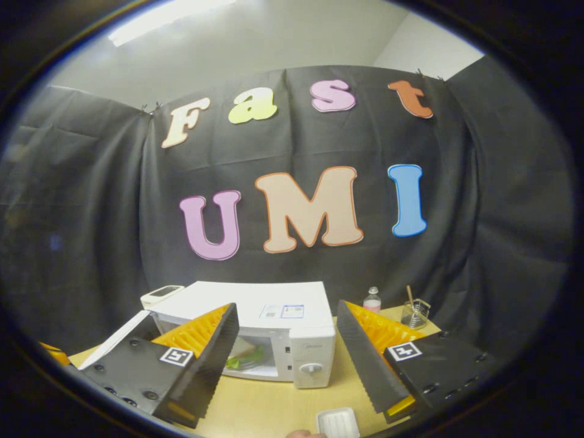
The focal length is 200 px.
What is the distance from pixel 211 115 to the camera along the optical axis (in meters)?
0.755

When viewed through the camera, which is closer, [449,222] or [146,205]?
[449,222]

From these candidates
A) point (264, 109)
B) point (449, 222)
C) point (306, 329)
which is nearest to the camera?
point (306, 329)

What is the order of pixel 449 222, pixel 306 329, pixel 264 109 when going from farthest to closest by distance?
pixel 264 109 → pixel 449 222 → pixel 306 329

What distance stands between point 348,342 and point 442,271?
0.832m

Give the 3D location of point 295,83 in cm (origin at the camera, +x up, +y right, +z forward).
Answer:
(72.1, 2.7, 70.3)

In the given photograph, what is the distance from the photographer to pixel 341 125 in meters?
0.674

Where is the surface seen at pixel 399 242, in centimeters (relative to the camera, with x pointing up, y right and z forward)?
(-9.8, 40.8, 65.3)

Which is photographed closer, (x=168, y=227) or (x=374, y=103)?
(x=374, y=103)

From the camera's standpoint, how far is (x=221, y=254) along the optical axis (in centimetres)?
73.7

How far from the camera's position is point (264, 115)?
723 mm

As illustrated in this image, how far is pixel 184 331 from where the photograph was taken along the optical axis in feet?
0.293

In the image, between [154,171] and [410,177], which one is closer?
[410,177]

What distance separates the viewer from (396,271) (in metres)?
0.656

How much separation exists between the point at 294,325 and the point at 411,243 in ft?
1.910

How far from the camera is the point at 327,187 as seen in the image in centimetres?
68.0

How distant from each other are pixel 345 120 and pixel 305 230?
52.3cm

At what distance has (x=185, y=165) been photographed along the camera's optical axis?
762 millimetres

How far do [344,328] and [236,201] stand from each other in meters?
0.676

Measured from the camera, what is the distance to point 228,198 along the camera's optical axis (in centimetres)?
72.9

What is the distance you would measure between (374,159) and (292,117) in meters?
0.380

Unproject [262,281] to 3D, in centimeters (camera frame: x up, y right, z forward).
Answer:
(-27.7, -11.3, 71.4)

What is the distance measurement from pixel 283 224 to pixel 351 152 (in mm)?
399
